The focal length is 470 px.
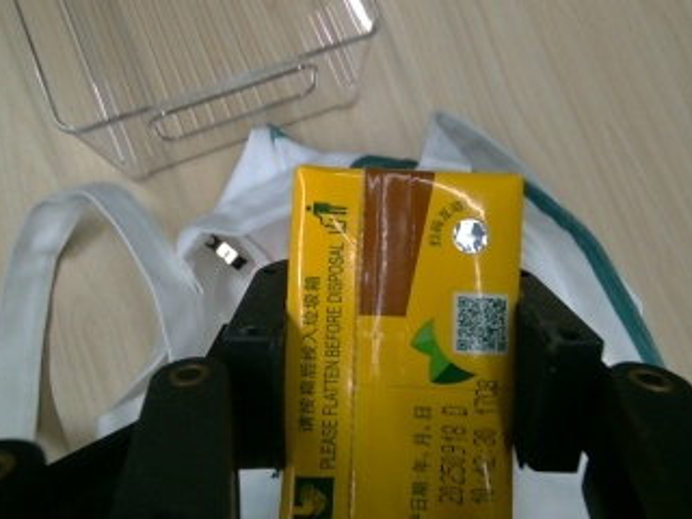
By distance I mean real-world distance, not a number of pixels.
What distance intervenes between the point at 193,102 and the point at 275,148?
0.191 feet

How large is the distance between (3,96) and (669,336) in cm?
44.3

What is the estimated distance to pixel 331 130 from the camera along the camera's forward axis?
0.975 feet

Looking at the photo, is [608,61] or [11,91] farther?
[608,61]

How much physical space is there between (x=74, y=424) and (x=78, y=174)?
14.5cm

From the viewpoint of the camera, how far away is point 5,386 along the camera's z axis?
0.249 meters

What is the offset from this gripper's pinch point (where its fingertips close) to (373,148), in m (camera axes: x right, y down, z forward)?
(0.009, -0.077, 0.186)

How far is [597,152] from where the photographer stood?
1.034 ft

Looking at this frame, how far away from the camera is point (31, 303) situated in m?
0.261

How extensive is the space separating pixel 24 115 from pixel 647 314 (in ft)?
1.343

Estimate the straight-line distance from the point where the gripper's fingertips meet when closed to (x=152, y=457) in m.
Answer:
0.069

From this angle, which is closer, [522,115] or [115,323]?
[115,323]

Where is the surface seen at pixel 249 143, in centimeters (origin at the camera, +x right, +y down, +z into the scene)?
(-5.3, -6.4, 25.8)

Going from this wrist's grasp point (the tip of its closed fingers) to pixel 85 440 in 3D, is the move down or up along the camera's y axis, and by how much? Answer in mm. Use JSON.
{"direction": "down", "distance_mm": 95}

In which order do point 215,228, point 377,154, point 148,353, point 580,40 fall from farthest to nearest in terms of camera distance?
point 580,40 → point 377,154 → point 148,353 → point 215,228

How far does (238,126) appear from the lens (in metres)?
0.278

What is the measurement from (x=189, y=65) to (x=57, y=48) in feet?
0.263

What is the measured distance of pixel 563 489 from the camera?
9.43 inches

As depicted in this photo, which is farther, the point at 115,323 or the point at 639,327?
the point at 115,323

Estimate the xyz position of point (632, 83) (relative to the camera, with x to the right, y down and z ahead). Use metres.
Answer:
(0.198, -0.122, 0.323)

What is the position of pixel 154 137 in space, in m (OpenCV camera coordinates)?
(-0.098, -0.062, 0.239)

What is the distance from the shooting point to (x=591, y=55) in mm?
323

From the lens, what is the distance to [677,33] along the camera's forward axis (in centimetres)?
33.1

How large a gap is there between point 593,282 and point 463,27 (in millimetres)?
192

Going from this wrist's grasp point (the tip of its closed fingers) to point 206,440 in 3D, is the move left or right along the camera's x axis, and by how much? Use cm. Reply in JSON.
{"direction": "left", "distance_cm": 2.4}

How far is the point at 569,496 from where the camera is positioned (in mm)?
239

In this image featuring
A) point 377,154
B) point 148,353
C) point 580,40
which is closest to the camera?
point 148,353
